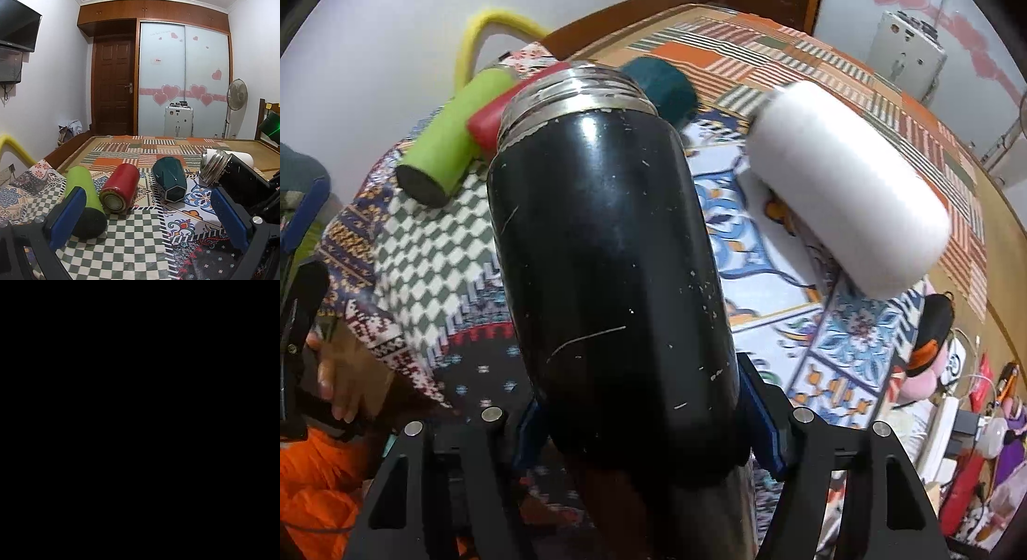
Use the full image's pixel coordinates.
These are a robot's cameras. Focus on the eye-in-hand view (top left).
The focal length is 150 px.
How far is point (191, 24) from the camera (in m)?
1.696
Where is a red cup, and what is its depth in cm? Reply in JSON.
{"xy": [119, 187], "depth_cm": 24.3}
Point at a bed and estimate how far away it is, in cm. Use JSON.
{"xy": [196, 144], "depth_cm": 126.5}
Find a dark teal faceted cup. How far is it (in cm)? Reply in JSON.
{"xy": [170, 180], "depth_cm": 27.7}
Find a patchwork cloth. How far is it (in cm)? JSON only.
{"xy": [123, 250], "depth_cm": 17.1}
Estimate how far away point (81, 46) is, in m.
2.009
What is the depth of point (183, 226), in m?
0.219
